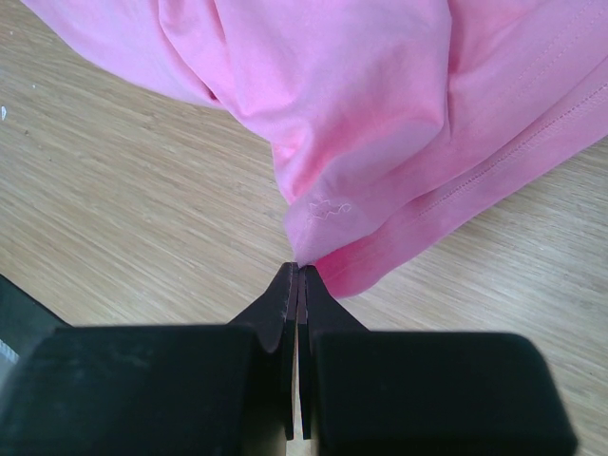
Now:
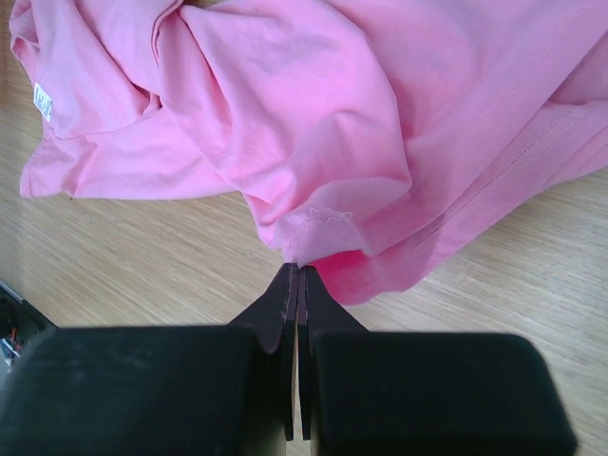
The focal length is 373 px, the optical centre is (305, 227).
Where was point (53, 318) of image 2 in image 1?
[7, 273]
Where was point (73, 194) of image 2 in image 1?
[29, 127]
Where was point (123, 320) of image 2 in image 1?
[88, 270]
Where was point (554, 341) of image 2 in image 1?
[572, 270]
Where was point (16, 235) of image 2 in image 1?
out of view
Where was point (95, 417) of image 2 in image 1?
on the gripper
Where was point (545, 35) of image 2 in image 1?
out of view
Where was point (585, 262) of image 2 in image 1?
out of view
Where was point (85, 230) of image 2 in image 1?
[44, 168]
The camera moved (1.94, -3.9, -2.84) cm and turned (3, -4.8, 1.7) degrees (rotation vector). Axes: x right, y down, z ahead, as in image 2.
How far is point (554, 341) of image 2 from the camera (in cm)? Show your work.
In image 1: (572, 270)
Lens distortion: small
Without the rotation = (572, 270) rotated by (-3, 4.8, -1.7) degrees = (626, 285)
Disparity in x = 626 − 554 = 72 px
Pixels from centre = 626 − 305 = 321 px
Depth = (focal length × move right − pixels from centre × move ahead) / disparity = (373 × 1.94 − 321 × (-2.84)) / 72 = (723.62 − (-911.64)) / 72 = 1635.26 / 72 = 22.7 cm
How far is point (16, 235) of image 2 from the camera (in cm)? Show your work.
In image 1: out of view, so can't triangulate
Estimated depth ≈ 56.7 cm
